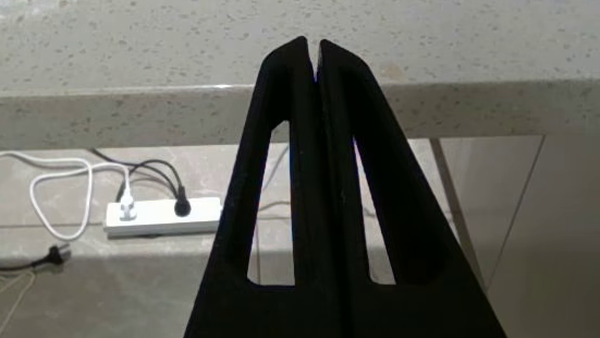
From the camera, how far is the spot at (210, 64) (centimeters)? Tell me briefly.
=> It's 36.4 cm away.
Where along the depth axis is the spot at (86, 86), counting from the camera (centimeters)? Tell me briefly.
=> Somewhere near 34.7 cm.
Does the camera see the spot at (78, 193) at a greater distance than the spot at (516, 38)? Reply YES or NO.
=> YES
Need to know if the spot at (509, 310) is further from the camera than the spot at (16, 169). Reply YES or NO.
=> NO
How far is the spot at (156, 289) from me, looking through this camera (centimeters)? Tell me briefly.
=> The camera is 128.4 cm from the spot at (156, 289).
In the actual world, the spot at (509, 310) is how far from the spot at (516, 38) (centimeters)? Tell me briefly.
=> Straight line: 78.6 cm.
